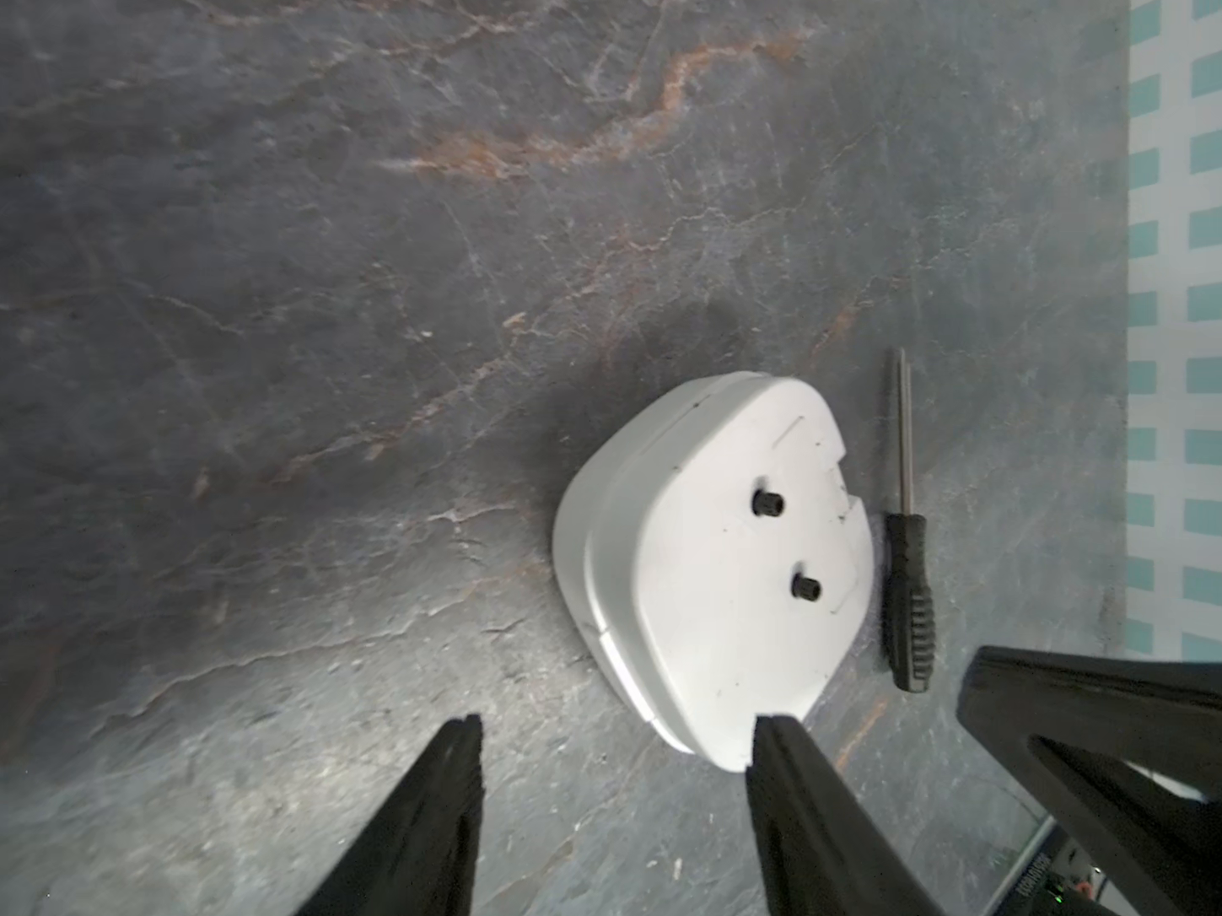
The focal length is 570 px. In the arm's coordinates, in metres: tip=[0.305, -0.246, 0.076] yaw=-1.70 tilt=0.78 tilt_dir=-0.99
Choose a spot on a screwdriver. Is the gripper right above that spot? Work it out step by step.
Screwdriver: pixel (908, 602)
Where the gripper would land: (464, 647)
Error right in the image ≈ 0.201 m
Error up in the image ≈ -0.017 m, after correcting for the viewing angle (in raw pixels, the point is above the landing spot)
Image right, in the arm's axes = (cos(yaw), sin(yaw)) = (cos(-1.70), sin(-1.70)) = (-0.129, -0.992)
Image up, in the arm's axes = (-sin(yaw), cos(yaw)) = (0.992, -0.129)
Move = error right × image right + error up × image up = 0.201 × (-0.129, -0.992) + (-0.017) × (0.992, -0.129) = (-0.043, -0.197) m
Goal = tip + move = (0.305, -0.246) + (-0.043, -0.197) = (0.262, -0.443) m
Length of the move = √((-0.043)² + (-0.197)²) = 0.202 m
Lined up (within 0.02 m)? 0.202 ≥ 0.02, so no
